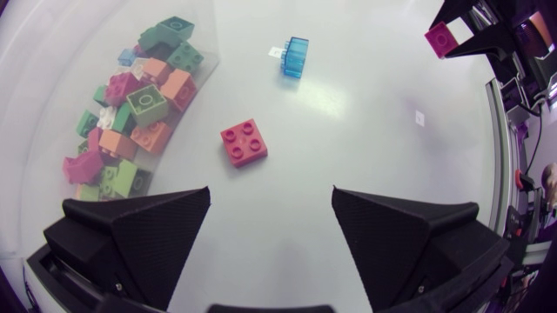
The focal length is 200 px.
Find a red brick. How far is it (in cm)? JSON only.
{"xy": [244, 143], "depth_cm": 16.3}
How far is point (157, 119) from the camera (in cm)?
14.6
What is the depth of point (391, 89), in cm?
20.3
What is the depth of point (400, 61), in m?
0.218
